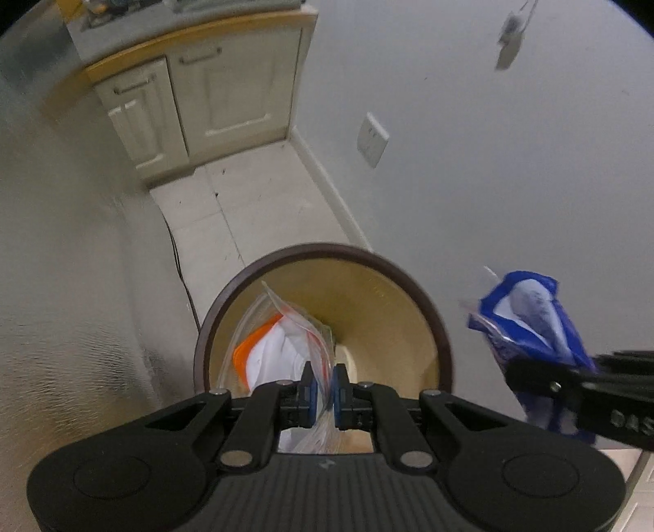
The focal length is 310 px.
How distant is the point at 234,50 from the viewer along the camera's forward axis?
0.535 m

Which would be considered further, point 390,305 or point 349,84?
point 349,84

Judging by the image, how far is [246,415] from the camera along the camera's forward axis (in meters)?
0.080

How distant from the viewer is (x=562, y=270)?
1.084ft

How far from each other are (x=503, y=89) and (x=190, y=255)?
821mm

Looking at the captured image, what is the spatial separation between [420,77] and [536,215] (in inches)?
11.58

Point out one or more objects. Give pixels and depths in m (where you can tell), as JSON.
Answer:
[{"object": "round bin", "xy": [392, 310], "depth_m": 0.346}, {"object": "grey wall", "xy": [490, 163], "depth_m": 0.372}, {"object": "tiled floor", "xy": [254, 204], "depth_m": 0.880}, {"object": "orange strip", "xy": [253, 339]}, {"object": "socket plate", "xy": [372, 138], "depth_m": 0.595}, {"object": "dark cable", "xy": [178, 262]}]

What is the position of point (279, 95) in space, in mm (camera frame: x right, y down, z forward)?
(-141, -610, 763)

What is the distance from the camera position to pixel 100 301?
0.899 ft

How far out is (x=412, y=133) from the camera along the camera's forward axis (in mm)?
486

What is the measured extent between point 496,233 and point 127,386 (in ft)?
1.779

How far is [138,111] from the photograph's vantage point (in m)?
0.549

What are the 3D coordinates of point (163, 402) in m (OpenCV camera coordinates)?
(-0.208, 0.133, 0.334)

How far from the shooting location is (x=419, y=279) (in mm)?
675

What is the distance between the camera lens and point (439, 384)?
284 mm

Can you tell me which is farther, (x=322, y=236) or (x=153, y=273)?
(x=322, y=236)

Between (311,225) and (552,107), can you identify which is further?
(311,225)

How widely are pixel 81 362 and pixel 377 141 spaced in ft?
2.098
